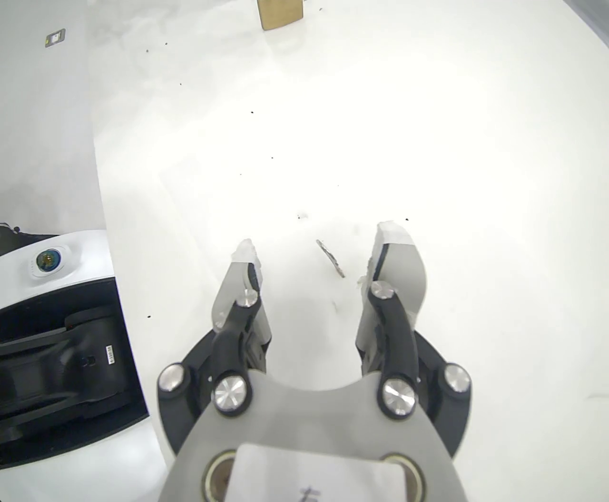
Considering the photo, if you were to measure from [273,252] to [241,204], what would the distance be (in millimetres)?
45

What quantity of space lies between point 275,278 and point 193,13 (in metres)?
0.291

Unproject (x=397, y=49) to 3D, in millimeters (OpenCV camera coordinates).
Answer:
(87, -181, 209)

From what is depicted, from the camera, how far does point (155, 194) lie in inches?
6.99

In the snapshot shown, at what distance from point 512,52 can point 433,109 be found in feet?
0.440

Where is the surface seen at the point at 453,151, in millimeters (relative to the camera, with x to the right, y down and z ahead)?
(118, -71, 180)

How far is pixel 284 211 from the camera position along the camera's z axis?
167mm

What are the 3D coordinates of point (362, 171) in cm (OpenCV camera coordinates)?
(4.3, -5.1, 17.3)

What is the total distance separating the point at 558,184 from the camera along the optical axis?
0.572 feet

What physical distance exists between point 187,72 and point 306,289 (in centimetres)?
22.5

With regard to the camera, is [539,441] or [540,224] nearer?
[539,441]

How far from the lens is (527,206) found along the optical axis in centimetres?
16.9

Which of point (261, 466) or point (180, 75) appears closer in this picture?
point (261, 466)

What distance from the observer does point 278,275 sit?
158mm

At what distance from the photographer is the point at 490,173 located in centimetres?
17.6

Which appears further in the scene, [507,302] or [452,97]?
[452,97]

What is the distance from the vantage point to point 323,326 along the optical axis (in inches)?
5.86

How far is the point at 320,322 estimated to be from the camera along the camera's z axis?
0.491 ft

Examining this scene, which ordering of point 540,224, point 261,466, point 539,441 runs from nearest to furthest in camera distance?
1. point 261,466
2. point 539,441
3. point 540,224

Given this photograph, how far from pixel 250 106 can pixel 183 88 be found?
6.7 centimetres

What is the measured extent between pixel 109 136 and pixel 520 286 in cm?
34.8

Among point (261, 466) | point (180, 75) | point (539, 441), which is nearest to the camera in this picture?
point (261, 466)

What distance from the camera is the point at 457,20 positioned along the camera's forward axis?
224 millimetres
